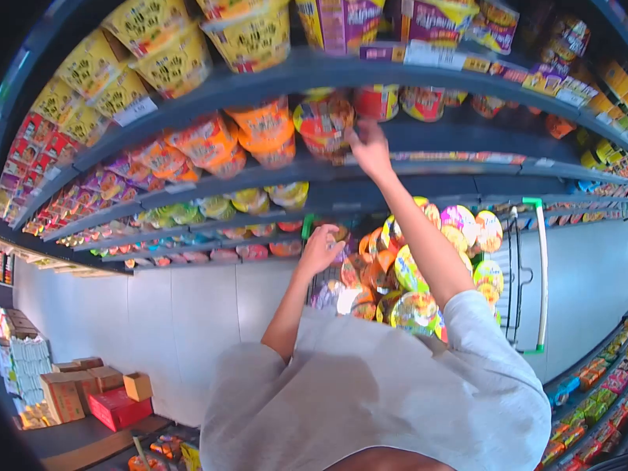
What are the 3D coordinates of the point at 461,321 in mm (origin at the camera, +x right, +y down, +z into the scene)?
(204, 120, 273)

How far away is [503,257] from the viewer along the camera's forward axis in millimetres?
627

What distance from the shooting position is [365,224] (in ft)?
3.35

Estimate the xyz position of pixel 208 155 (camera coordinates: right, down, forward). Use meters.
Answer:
(-0.230, -0.173, 0.464)

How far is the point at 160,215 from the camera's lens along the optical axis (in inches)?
30.11

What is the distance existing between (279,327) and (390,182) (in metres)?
0.34

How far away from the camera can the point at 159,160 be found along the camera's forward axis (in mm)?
460

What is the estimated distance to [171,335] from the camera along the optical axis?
1.55 metres

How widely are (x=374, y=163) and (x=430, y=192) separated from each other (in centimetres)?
54.7

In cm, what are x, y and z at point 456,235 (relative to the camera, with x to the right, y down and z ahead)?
(43.3, -0.2, 64.4)

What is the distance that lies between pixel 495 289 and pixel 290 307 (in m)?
0.65

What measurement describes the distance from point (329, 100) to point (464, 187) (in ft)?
2.17

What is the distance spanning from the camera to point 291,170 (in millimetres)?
736

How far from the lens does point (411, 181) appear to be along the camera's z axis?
0.82m

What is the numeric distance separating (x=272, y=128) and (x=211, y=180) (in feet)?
0.90

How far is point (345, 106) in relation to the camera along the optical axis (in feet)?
1.59

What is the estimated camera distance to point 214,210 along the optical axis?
32.08 inches
